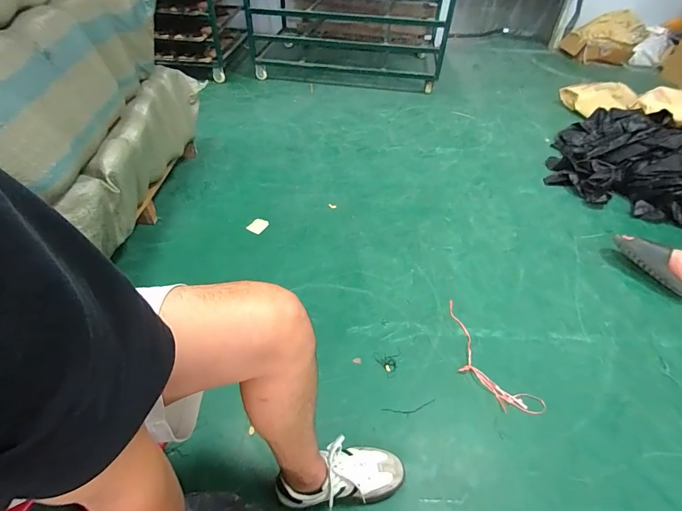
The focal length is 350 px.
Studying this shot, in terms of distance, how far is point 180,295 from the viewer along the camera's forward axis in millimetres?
456

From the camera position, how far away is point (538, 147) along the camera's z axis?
181.3 centimetres

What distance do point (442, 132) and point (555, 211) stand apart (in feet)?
2.413

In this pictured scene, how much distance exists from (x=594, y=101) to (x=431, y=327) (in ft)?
6.162

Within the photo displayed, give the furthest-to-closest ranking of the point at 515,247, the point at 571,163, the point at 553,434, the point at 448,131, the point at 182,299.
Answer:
the point at 448,131, the point at 571,163, the point at 515,247, the point at 553,434, the point at 182,299

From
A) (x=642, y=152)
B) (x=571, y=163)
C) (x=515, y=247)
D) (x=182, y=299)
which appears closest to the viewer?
(x=182, y=299)

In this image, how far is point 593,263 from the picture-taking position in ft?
4.143

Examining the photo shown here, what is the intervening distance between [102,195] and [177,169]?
0.660 meters

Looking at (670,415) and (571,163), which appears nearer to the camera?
(670,415)

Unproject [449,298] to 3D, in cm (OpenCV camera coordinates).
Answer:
(34.6, 13.8, 112.2)

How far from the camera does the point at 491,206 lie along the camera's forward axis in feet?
4.789

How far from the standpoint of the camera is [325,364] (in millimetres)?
947

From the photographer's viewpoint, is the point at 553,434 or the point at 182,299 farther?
the point at 553,434

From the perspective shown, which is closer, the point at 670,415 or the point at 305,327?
the point at 305,327

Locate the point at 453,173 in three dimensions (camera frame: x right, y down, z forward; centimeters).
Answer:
(52.2, -37.7, 162.0)

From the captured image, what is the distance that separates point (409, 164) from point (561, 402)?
1157mm

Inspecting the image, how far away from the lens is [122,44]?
1.118m

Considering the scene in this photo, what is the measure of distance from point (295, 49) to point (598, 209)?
7.225 feet

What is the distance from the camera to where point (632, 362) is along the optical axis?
974 millimetres

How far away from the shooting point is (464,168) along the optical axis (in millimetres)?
1650

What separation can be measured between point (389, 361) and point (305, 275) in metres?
0.390

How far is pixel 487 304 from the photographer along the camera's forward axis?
1114 mm

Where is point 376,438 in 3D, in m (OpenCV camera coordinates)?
(0.083, 0.434, 0.831)
